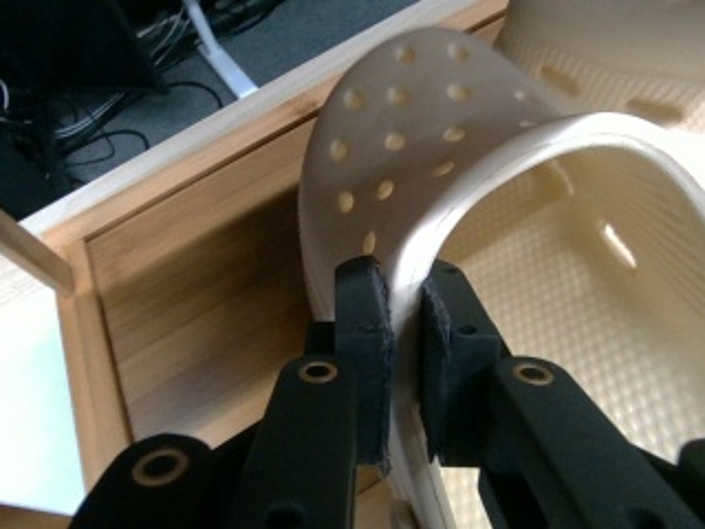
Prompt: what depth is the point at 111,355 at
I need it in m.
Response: About 0.214 meters from the camera.

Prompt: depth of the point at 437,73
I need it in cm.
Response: Close to 16.6 centimeters.

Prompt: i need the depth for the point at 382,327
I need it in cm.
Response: Somewhere near 8.1 centimeters.

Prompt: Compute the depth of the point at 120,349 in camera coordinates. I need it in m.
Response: Somewhere near 0.216 meters.

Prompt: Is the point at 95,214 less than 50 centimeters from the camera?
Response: Yep

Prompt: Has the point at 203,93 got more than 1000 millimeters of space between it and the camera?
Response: Yep

